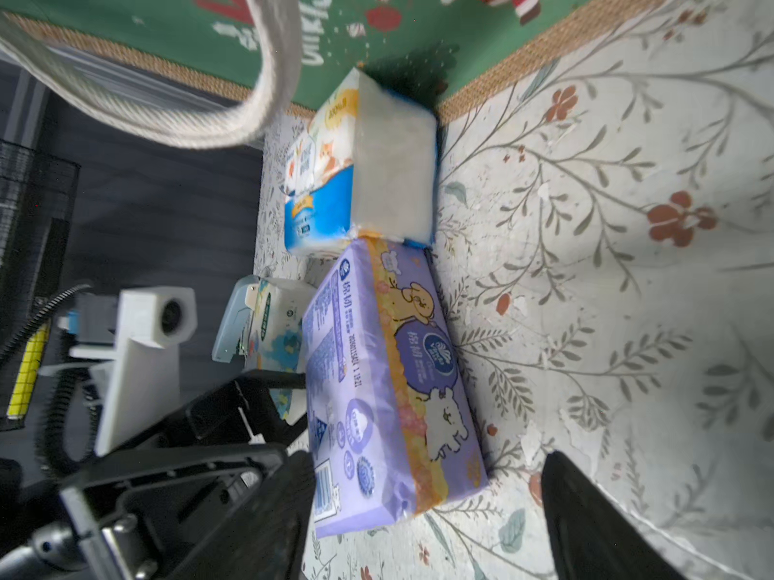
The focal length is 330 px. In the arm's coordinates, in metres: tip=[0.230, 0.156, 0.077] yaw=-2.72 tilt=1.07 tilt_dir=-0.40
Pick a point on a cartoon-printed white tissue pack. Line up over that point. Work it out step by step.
Cartoon-printed white tissue pack: at (359, 170)
Where the gripper would land: (559, 440)
Error right in the picture ≈ -0.072 m
Error up in the picture ≈ 0.128 m
Picture right, in the arm's axes = (cos(yaw), sin(yaw)) = (cos(-2.72), sin(-2.72)) = (-0.912, -0.409)
Picture up, in the arm's axes = (-sin(yaw), cos(yaw)) = (0.409, -0.912)
Move = error right * picture right + error up * picture up = -0.072 * (-0.912, -0.409) + 0.128 * (0.409, -0.912) = (0.118, -0.087) m
New position = tip + move = (0.230, 0.156) + (0.118, -0.087) = (0.348, 0.069) m
Distance to move = sqrt(0.118^2 + (-0.087)^2) = 0.147 m
Lined up to begin with (within 0.02 m)? 0.147 >= 0.02, so no
